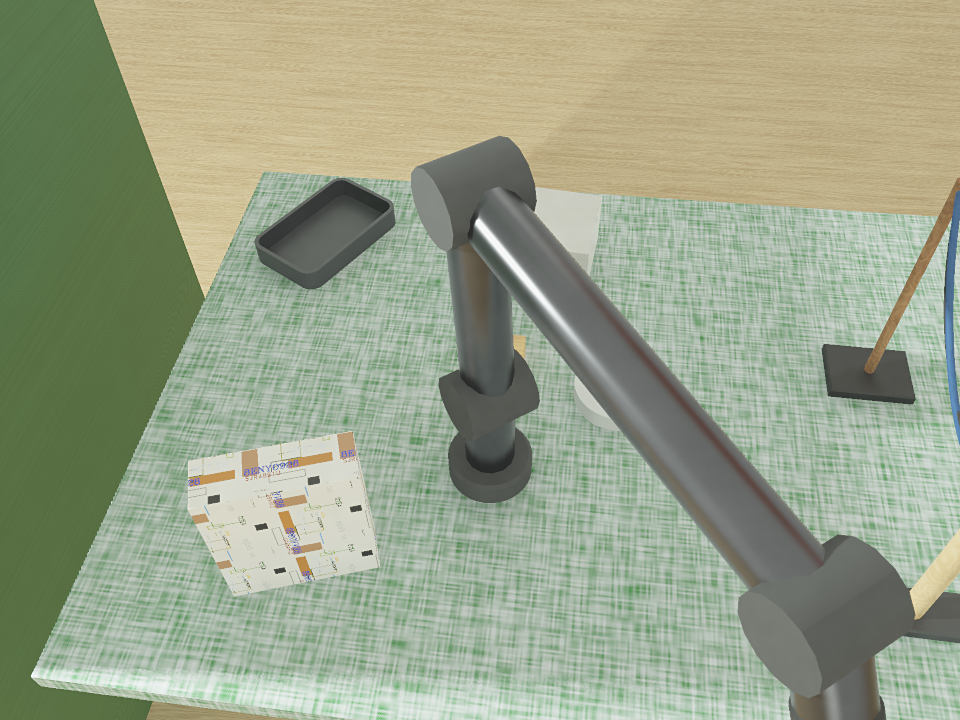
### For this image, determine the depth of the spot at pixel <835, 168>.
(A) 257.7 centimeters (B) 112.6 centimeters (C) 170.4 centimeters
(A) 257.7 centimeters

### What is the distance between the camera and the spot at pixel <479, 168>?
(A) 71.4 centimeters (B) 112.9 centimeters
(A) 71.4 centimeters

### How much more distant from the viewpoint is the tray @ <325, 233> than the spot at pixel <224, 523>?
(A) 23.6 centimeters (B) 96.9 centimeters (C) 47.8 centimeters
(C) 47.8 centimeters

